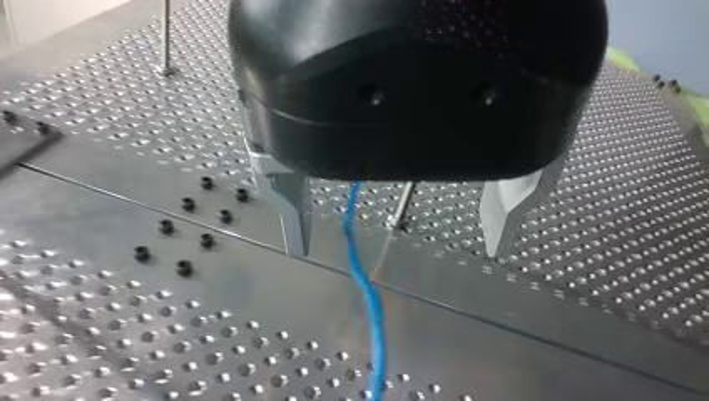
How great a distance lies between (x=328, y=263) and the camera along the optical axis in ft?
1.23

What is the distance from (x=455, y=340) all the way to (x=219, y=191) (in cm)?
21.6

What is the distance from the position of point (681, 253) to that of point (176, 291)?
0.46 m

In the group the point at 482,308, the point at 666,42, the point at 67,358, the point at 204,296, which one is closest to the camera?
the point at 67,358

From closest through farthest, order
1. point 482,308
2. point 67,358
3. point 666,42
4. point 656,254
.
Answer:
point 67,358, point 482,308, point 656,254, point 666,42

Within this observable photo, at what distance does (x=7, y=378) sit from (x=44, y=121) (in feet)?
0.82

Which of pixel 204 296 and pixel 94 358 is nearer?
pixel 94 358

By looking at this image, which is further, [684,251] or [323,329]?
[684,251]

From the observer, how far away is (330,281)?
0.36 metres

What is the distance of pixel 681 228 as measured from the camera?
0.53 metres

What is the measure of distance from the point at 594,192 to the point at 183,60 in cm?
47.1

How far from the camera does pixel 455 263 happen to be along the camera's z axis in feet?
1.34

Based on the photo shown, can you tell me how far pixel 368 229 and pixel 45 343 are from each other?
23.2 centimetres

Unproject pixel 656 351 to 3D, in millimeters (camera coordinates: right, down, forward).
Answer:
(222, 105, 381)

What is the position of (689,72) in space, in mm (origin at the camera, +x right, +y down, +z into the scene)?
(680, -286, 1046)

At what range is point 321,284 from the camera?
35.8 centimetres

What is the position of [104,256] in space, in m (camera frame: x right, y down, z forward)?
(-0.166, 0.029, 0.334)

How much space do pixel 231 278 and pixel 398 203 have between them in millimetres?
152

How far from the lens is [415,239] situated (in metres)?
0.42

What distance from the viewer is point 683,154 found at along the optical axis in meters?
0.68

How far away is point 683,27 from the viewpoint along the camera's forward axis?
1057mm

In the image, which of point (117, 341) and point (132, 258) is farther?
point (132, 258)

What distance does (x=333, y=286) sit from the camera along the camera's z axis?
0.36 m
